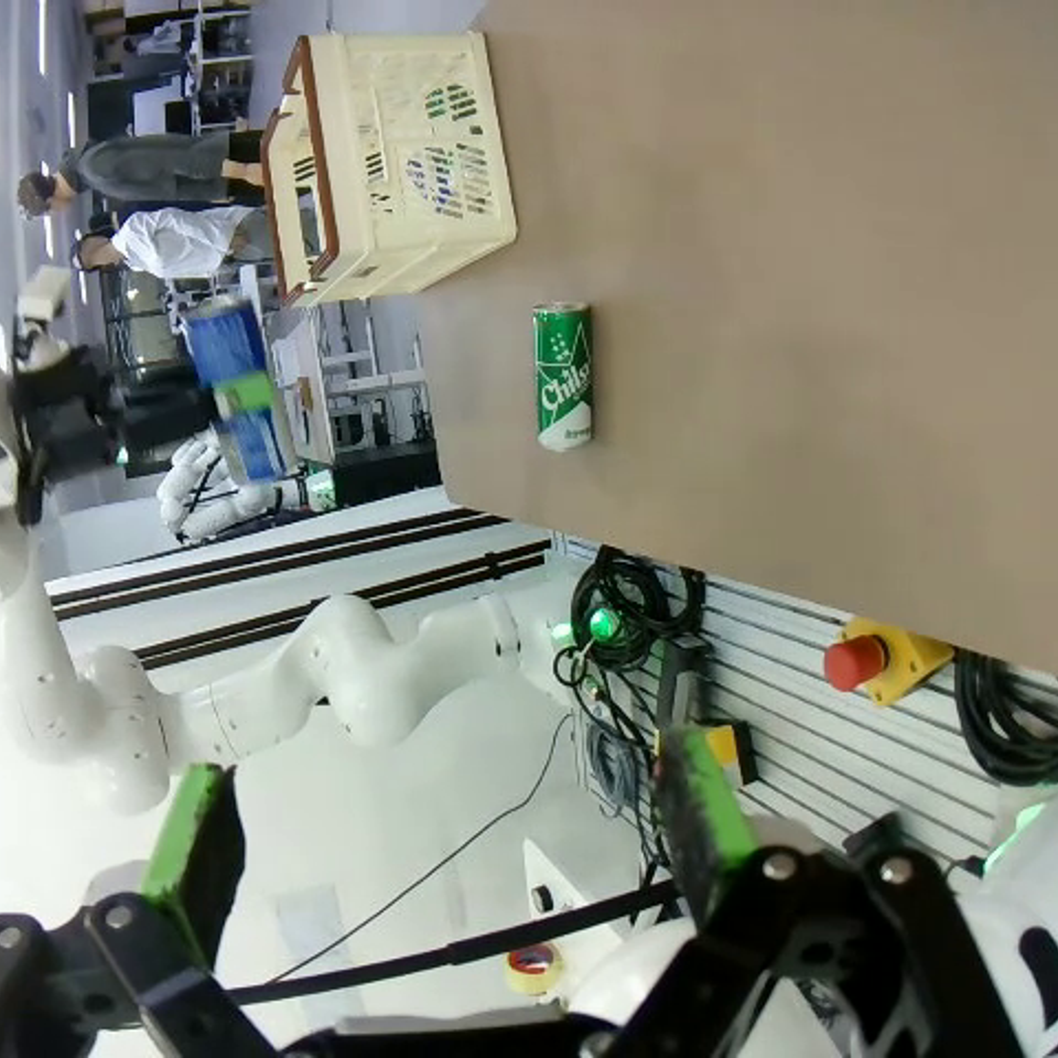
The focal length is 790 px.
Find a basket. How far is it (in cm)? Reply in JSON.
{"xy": [404, 166], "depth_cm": 74.7}
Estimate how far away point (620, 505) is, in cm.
73.3
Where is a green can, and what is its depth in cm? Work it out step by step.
Location: (560, 375)
Edges: (562, 304), (567, 448)
Apparent size = sqrt((567 - 562)^2 + (448 - 304)^2) = 144 px
True size ≈ 13.4 cm
Distance from the camera = focal length * true size / apparent size = 790 * 13.4 / 144 = 73.5 cm
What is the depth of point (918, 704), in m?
0.57
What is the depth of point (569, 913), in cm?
69.9
